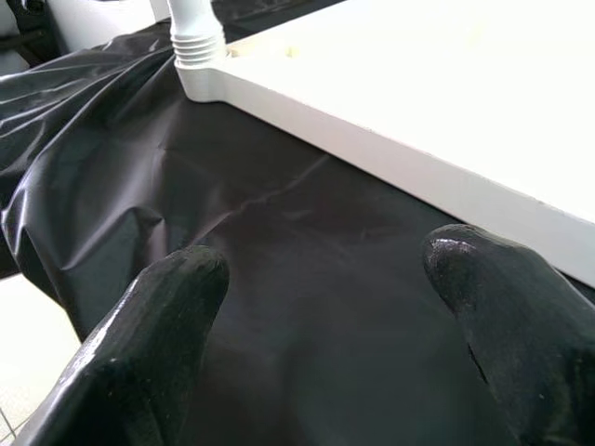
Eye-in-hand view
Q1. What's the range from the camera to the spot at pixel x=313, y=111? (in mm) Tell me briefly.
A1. The camera is separated from the spot at pixel x=313, y=111 by 230 millimeters.

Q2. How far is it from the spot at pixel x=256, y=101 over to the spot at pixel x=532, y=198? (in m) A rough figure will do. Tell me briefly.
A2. Straight-line distance, the spot at pixel x=256, y=101 to the spot at pixel x=532, y=198: 0.19 meters.

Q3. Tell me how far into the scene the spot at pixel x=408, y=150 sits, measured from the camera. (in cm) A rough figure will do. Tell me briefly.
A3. Measured from the camera, the spot at pixel x=408, y=150 is 19 centimeters away.

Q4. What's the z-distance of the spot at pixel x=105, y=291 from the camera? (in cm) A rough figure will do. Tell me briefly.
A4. The spot at pixel x=105, y=291 has a depth from the camera of 19 centimeters.

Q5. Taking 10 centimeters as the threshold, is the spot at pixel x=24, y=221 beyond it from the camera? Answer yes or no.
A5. yes

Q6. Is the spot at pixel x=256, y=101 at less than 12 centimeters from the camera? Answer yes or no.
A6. no

